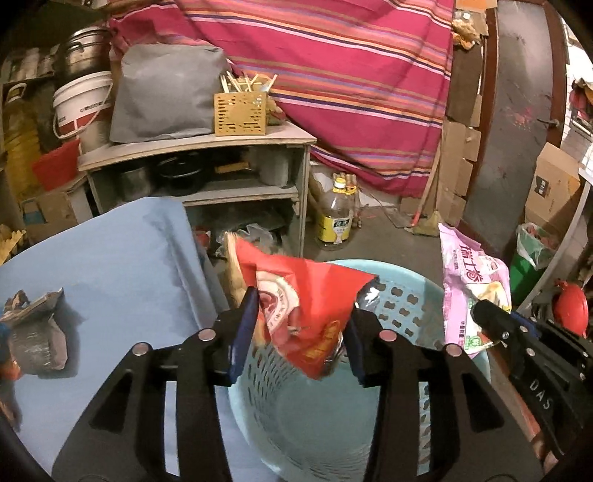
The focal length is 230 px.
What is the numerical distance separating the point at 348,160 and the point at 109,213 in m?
1.055

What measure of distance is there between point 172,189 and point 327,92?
29.08 inches

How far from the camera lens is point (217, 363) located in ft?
0.215

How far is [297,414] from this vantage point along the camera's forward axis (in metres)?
0.228

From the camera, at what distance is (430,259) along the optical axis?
1.056 m

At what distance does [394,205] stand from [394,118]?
0.650 metres

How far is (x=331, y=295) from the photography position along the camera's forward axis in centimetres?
9.9

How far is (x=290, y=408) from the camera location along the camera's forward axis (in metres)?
0.235

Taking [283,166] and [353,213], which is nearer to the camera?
[283,166]

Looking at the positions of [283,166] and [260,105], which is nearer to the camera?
[260,105]

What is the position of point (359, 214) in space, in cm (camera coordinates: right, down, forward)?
(37.2, -12.5, 131.2)

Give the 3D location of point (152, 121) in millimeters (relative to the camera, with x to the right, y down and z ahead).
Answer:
(-466, -368, 562)

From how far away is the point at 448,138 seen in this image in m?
1.145

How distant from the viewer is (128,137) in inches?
24.51

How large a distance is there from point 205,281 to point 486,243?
5.067 ft

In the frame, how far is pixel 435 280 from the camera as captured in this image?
93.5cm

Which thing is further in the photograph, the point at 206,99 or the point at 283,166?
the point at 283,166

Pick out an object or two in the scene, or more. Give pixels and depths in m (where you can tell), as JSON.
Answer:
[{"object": "crumpled grey wrapper", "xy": [33, 333]}, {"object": "striped red cloth", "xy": [352, 92], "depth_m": 0.866}, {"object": "red snack bag", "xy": [308, 307], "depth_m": 0.100}, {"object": "blue desk", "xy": [111, 259], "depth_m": 0.245}, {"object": "white bucket", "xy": [83, 107]}]
